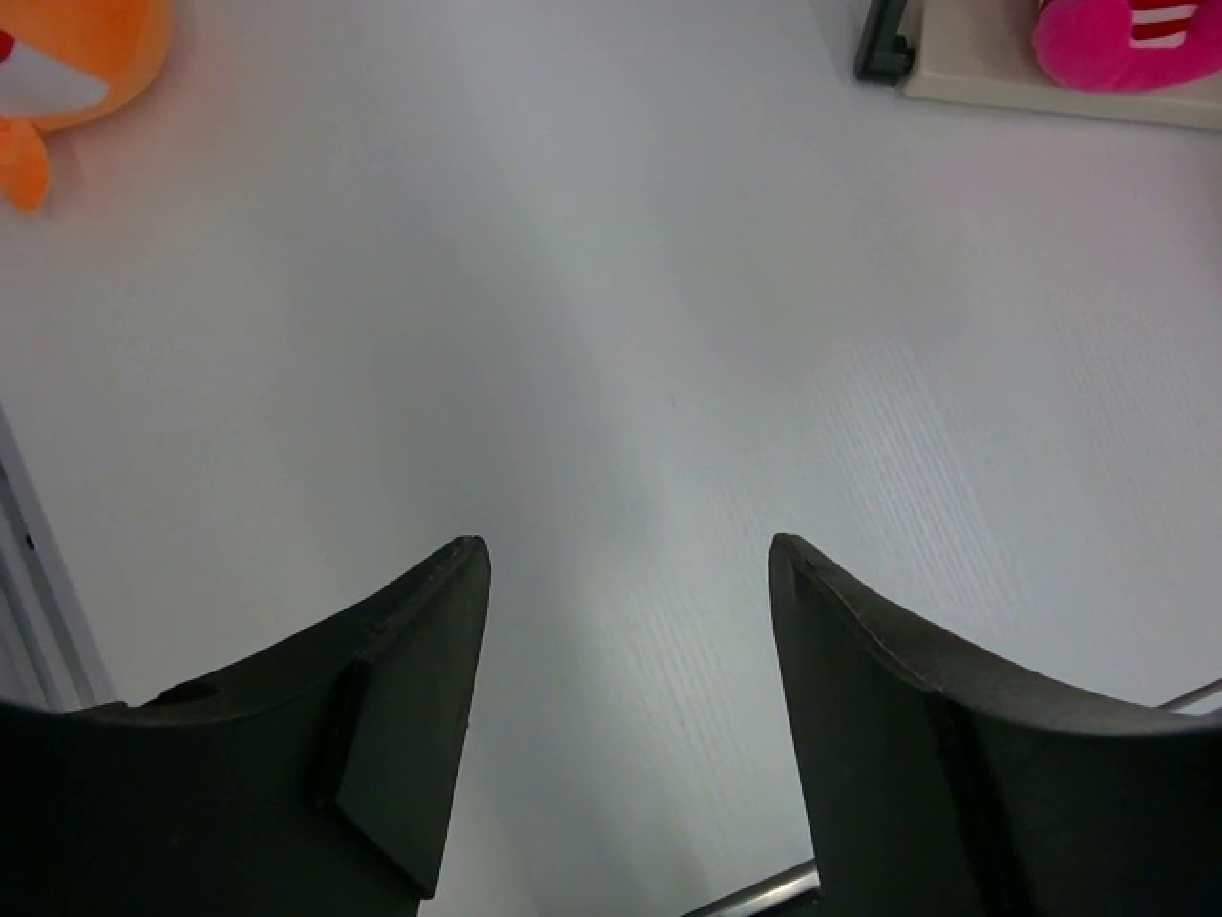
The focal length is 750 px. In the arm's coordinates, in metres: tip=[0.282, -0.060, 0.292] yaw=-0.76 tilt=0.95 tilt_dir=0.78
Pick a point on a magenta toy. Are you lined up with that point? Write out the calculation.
Magenta toy: pixel (1127, 42)
Where the gripper would land if lowered straight down: (612, 533)
Gap right in the picture ≈ 0.250 m
Gap up in the picture ≈ 0.236 m
Picture right, in the arm's axes = (cos(yaw), sin(yaw)) = (cos(-0.76), sin(-0.76)) = (0.725, -0.689)
Picture up, in the arm's axes = (-sin(yaw), cos(yaw)) = (0.689, 0.725)
Move = gap right · picture right + gap up · picture up = 0.250 · (0.725, -0.689) + 0.236 · (0.689, 0.725) = (0.344, -0.001) m
New position = tip + move = (0.282, -0.060) + (0.344, -0.001) = (0.626, -0.061) m
Distance to move = √(0.344² + (-0.001)²) = 0.344 m
Lined up (within 0.02 m)? 0.344 ≥ 0.02, so no
